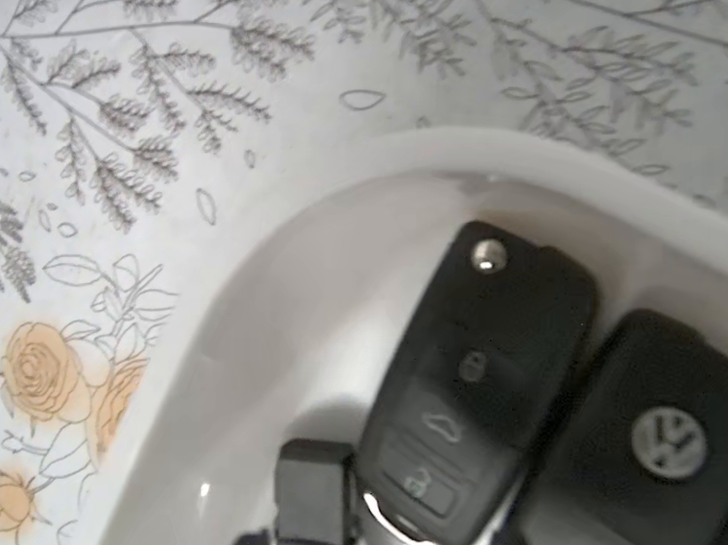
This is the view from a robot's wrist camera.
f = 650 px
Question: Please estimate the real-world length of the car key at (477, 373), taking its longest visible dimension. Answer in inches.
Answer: 2.6

